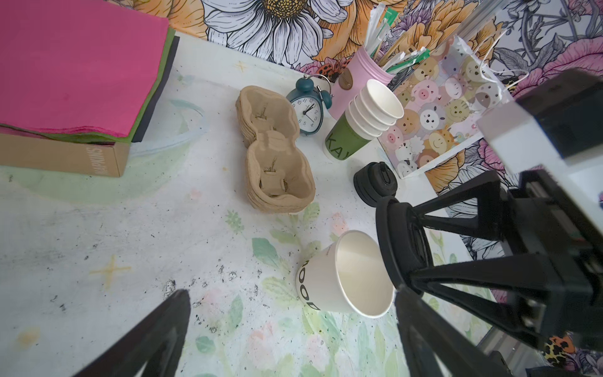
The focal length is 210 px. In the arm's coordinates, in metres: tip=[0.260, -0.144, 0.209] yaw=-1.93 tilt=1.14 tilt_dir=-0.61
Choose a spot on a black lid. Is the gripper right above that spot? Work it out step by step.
Black lid: pixel (407, 241)
Going straight down, the gripper lands at: (207, 326)
Error right in the image: about 0.111 m
Error up in the image: about 0.049 m
Image right, in the arm's axes = (cos(yaw), sin(yaw)) = (cos(-1.93), sin(-1.93)) = (-0.352, -0.936)
Image up, in the arm's axes = (-sin(yaw), cos(yaw)) = (0.936, -0.352)
Move = error right * image right + error up * image up = 0.111 * (-0.352, -0.936) + 0.049 * (0.936, -0.352) = (0.007, -0.121) m
Goal = tip + move = (0.260, -0.144) + (0.007, -0.121) = (0.267, -0.265) m
Distance to move = sqrt(0.007^2 + (-0.121)^2) = 0.121 m
Lined up (within 0.02 m)? 0.121 >= 0.02, so no
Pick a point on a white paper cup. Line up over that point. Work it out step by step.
White paper cup: pixel (326, 280)
Going straight down, the gripper lands at: (207, 326)
Error right in the image: about 0.106 m
Error up in the image: about 0.040 m
Image right, in the arm's axes = (cos(yaw), sin(yaw)) = (cos(-1.93), sin(-1.93)) = (-0.352, -0.936)
Image up, in the arm's axes = (-sin(yaw), cos(yaw)) = (0.936, -0.352)
Move = error right * image right + error up * image up = 0.106 * (-0.352, -0.936) + 0.040 * (0.936, -0.352) = (0.000, -0.113) m
Goal = tip + move = (0.260, -0.144) + (0.000, -0.113) = (0.260, -0.257) m
Distance to move = sqrt(0.000^2 + (-0.113)^2) = 0.113 m
Lined up to begin with (within 0.02 m)? 0.113 >= 0.02, so no
